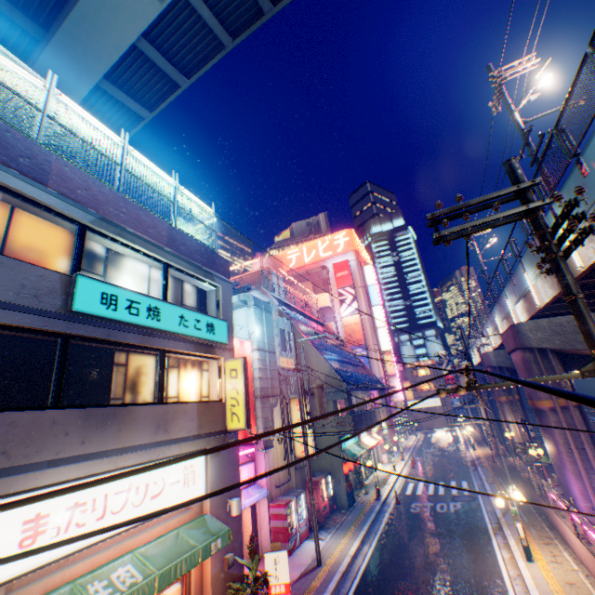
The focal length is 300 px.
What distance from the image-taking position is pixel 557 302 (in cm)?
1408

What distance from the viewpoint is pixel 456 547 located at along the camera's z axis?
42.4 ft

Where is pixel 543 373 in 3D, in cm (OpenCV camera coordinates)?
(1306, 403, 1580)

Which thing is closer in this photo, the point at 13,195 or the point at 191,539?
the point at 13,195

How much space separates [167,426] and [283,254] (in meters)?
46.1

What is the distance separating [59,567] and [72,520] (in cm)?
95

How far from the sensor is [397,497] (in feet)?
63.5

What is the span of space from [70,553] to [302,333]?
63.5 ft

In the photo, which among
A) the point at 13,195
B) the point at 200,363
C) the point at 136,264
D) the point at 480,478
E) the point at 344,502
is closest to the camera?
the point at 13,195

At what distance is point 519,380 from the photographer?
5.98 ft

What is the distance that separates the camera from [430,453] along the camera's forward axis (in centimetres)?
3381

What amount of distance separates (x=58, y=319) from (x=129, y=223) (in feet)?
11.9

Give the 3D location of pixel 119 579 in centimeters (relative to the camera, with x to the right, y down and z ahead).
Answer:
(-371, 588, 620)

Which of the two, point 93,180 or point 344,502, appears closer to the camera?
point 93,180

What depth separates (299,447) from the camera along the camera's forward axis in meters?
17.4

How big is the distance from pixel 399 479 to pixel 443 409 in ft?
128

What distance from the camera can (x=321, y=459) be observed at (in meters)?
20.5

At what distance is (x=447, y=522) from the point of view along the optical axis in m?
15.5

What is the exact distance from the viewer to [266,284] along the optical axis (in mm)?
29812

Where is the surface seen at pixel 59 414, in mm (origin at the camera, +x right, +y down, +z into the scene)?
(-4950, 2431, 6199)

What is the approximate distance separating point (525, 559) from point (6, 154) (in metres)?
20.0

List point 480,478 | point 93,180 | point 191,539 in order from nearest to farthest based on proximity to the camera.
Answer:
1. point 191,539
2. point 93,180
3. point 480,478

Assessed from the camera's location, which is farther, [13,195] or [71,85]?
[71,85]
